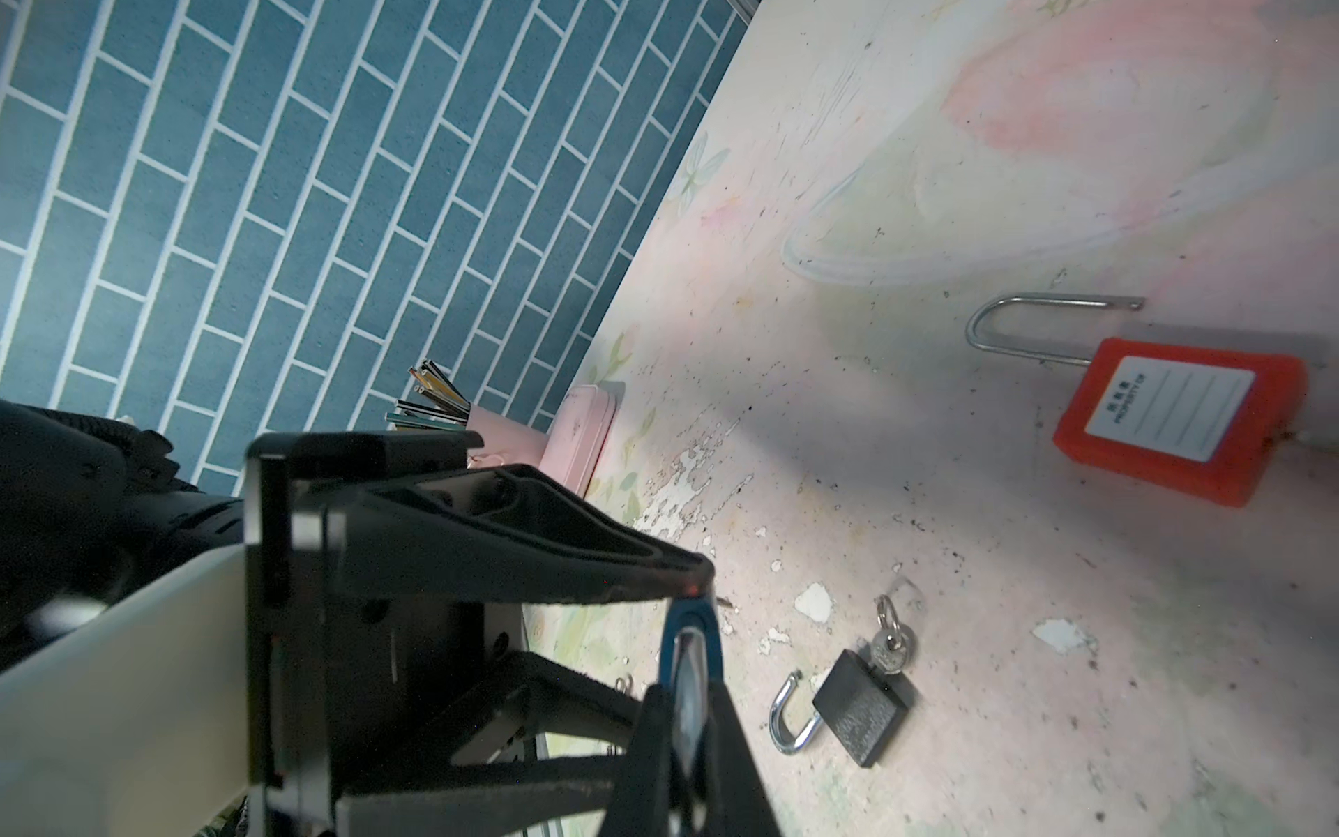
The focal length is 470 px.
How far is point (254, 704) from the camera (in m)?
0.106
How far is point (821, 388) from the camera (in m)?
0.287
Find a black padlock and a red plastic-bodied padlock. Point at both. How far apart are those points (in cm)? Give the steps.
Black padlock: pixel (862, 707), depth ≈ 19.4 cm
Red plastic-bodied padlock: pixel (1178, 416), depth ≈ 14.2 cm
Difference across the image ≈ 13.4 cm
Depth difference = 19.4 - 14.2 = 5.2 cm
Distance = sqrt(difference across the image^2 + depth difference^2) = sqrt(13.4^2 + 5.2^2) = 14.4 cm
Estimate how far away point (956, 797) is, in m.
0.169
